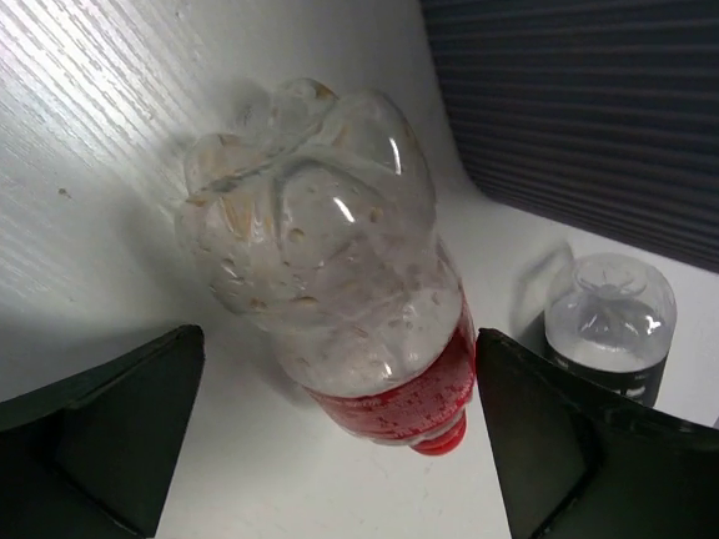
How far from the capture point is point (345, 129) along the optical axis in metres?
0.115

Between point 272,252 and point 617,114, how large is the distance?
0.103 meters

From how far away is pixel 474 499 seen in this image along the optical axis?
0.978 ft

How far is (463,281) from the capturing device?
229 millimetres

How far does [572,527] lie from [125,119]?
132 millimetres

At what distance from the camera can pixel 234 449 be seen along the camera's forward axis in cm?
17.3

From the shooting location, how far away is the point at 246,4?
13.5cm

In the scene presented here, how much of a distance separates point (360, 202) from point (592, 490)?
69 mm

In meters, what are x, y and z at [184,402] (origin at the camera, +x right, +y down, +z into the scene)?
(-0.049, 0.037, 0.134)

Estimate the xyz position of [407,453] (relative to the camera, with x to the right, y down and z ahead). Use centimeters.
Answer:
(2.4, 9.1, 24.0)

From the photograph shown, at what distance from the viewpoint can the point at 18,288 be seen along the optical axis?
4.66 inches

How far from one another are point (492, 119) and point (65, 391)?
0.508ft

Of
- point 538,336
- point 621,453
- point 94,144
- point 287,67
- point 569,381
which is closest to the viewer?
point 621,453

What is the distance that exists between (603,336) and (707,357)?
0.423m

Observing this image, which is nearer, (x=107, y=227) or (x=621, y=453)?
(x=621, y=453)

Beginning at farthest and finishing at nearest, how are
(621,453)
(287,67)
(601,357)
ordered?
(601,357)
(287,67)
(621,453)

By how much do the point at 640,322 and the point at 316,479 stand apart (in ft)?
0.567

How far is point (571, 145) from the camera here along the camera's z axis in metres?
0.157

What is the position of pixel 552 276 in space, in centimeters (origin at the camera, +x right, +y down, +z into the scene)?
(11.0, 0.4, 28.0)

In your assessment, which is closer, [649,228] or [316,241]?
[316,241]

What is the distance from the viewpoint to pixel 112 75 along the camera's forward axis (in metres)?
0.119

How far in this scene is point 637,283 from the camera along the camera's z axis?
0.245 metres

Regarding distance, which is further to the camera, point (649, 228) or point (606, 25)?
point (649, 228)
